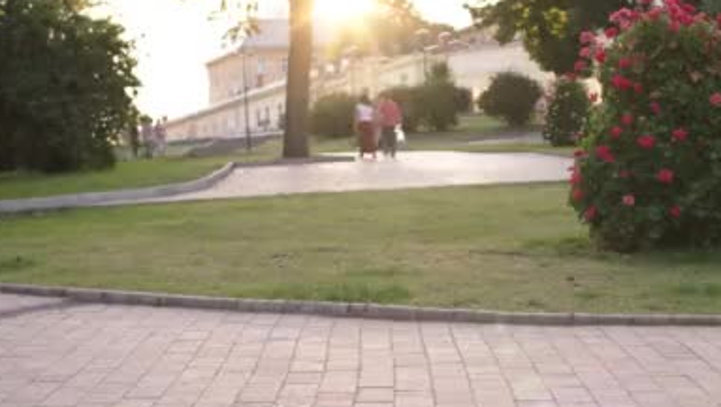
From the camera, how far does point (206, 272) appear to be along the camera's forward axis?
39.3 ft

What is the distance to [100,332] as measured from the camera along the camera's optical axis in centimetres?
906

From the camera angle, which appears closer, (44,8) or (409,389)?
(409,389)

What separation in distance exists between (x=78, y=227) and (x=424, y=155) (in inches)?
882

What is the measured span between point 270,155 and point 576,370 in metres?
39.0

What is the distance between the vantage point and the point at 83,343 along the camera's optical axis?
861cm

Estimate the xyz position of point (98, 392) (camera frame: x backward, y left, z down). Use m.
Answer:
(-7.07, 1.32, 0.96)

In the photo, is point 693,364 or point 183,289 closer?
point 693,364

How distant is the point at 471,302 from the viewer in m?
9.55

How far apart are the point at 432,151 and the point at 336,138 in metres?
20.9

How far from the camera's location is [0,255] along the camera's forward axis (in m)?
14.4

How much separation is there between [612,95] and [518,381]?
5939mm

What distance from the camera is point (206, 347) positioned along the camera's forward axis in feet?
27.2

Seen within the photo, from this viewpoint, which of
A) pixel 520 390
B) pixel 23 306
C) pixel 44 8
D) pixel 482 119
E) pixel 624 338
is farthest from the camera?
pixel 482 119

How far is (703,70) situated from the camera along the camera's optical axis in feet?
40.1

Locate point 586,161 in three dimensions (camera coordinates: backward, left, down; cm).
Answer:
(-1242, -205, -38)

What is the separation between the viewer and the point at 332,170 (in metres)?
31.9

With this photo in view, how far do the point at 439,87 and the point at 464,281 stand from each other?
52805 mm

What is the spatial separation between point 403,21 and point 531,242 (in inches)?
1134

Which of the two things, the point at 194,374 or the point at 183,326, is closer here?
the point at 194,374

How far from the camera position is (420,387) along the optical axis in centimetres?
694

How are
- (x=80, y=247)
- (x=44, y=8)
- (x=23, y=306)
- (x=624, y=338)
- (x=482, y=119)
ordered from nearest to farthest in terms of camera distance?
(x=624, y=338) → (x=23, y=306) → (x=80, y=247) → (x=44, y=8) → (x=482, y=119)

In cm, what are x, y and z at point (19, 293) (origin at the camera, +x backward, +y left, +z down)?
(-1118, 272, 71)
